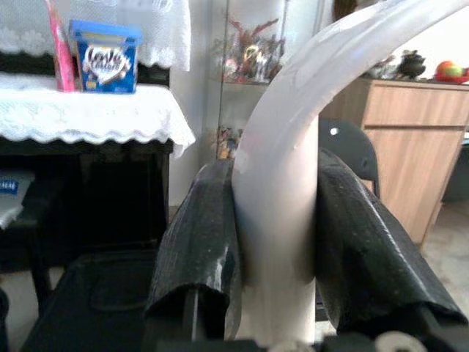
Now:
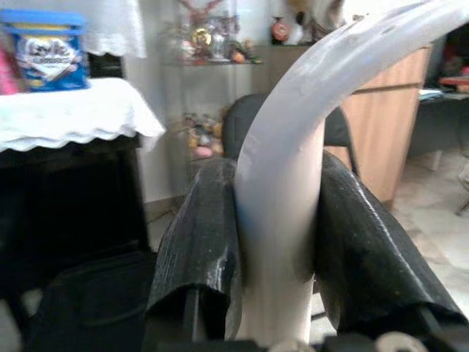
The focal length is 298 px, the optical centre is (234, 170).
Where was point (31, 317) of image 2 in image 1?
[52, 291]
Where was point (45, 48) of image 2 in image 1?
[101, 55]
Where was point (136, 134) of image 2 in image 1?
[167, 140]
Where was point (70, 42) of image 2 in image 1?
[123, 51]
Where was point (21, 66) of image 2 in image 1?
[80, 69]
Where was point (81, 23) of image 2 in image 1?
[137, 36]
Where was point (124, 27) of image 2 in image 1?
[175, 42]
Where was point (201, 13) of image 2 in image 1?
[249, 35]
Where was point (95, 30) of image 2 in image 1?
[148, 43]
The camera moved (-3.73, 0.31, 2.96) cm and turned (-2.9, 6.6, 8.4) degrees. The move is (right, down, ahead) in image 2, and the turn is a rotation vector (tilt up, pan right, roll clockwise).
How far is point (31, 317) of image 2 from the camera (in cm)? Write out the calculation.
Match in image 1: (52, 291)
Lens distortion: small
With the camera's turn undone = (52, 291) rotated by (2.9, -6.6, -8.4) degrees = (26, 311)
Disparity in y = 311 - 317 = -6 px, too small to triangulate
Depth by eye ≈ 81.5 cm
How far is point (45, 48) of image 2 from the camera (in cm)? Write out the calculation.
Match in image 1: (101, 55)
Lens distortion: small
With the camera's turn undone = (101, 55) rotated by (2.9, -6.6, -8.4) degrees = (36, 54)
Disparity in x = 36 - 45 = -9 px, too small to triangulate
Depth by eye ≈ 69.8 cm
